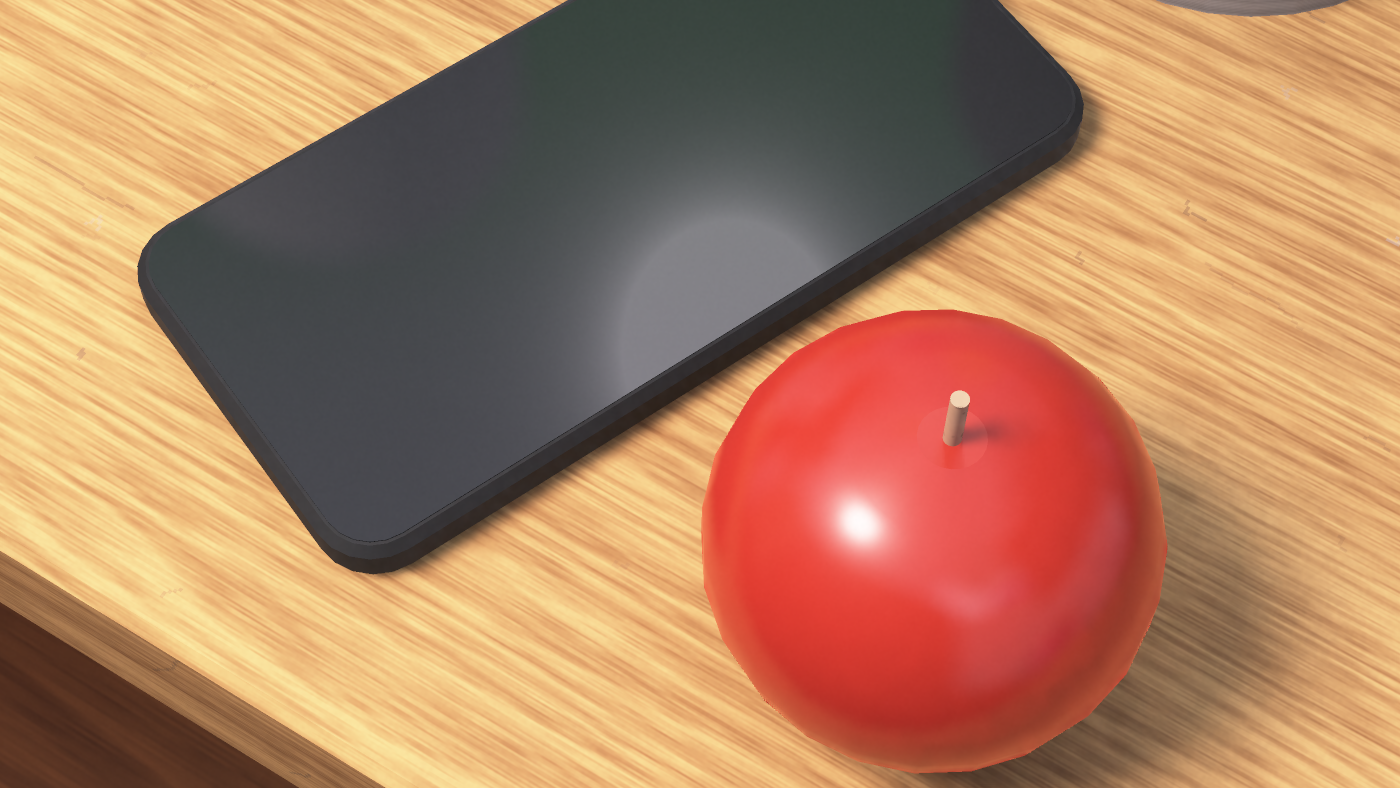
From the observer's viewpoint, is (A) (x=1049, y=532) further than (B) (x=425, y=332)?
No

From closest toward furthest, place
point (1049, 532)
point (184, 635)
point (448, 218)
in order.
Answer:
1. point (1049, 532)
2. point (184, 635)
3. point (448, 218)

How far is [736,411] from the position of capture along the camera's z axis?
1.378 ft

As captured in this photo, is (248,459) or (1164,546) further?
(248,459)

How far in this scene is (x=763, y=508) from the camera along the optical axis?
1.170ft

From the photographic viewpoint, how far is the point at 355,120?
43.7cm

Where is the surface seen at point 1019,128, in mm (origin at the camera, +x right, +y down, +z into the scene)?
(51, -42, 437)

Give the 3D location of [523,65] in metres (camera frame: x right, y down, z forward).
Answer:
(-0.029, -0.053, 0.441)

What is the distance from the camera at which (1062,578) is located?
349 mm

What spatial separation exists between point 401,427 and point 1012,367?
0.099 metres

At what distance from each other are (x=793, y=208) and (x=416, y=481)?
7.5 centimetres

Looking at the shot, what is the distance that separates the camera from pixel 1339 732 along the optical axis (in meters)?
0.395

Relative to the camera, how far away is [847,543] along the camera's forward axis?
349mm

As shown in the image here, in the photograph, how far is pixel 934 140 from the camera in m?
0.435

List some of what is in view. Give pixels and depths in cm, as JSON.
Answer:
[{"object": "phone", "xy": [581, 238], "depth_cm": 42.5}]

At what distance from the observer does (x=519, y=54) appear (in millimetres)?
442

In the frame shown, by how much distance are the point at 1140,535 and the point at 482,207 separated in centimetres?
12.5

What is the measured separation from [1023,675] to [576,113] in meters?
0.133
